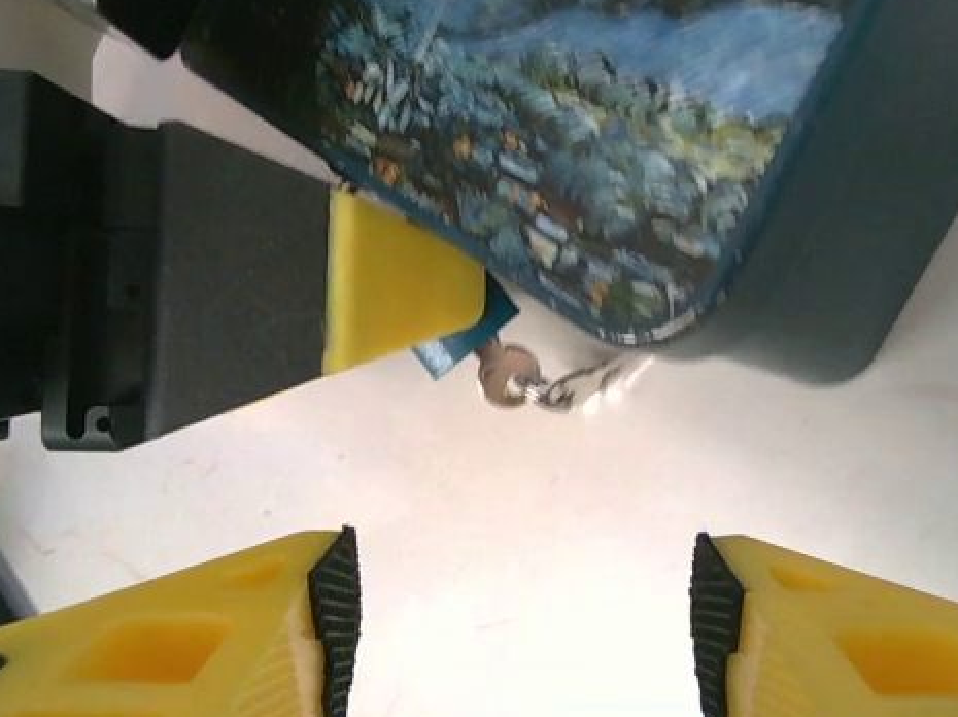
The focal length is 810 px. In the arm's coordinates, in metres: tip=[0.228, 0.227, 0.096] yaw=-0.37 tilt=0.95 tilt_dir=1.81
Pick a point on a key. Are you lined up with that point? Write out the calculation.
Key: pixel (505, 373)
Where the gripper would land if lowered vertically: (801, 542)
Gap right in the picture ≈ -0.063 m
Gap up in the picture ≈ 0.038 m
Picture right, in the arm's axes = (cos(yaw), sin(yaw)) = (cos(-0.37), sin(-0.37)) = (0.932, -0.362)
Picture up, in the arm's axes = (-sin(yaw), cos(yaw)) = (0.362, 0.932)
Move = gap right · picture right + gap up · picture up = -0.063 · (0.932, -0.362) + 0.038 · (0.362, 0.932) = (-0.045, 0.058) m
Goal = tip + move = (0.228, 0.227) + (-0.045, 0.058) = (0.183, 0.285) m
Distance to move = √((-0.045)² + 0.058²) = 0.073 m
Lined up (within 0.02 m)? 0.073 ≥ 0.02, so no
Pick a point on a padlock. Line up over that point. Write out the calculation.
Padlock: pixel (460, 338)
Where the gripper would land if lowered vertically: (801, 542)
Gap right in the picture ≈ -0.058 m
Gap up in the picture ≈ 0.043 m
Picture right, in the arm's axes = (cos(yaw), sin(yaw)) = (cos(-0.37), sin(-0.37)) = (0.932, -0.362)
Picture up, in the arm's axes = (-sin(yaw), cos(yaw)) = (0.362, 0.932)
Move = gap right · picture right + gap up · picture up = -0.058 · (0.932, -0.362) + 0.043 · (0.362, 0.932) = (-0.038, 0.061) m
Goal = tip + move = (0.228, 0.227) + (-0.038, 0.061) = (0.190, 0.288) m
Distance to move = √((-0.038)² + 0.061²) = 0.072 m
Already lined up (within 0.02 m)? 0.072 ≥ 0.02, so no
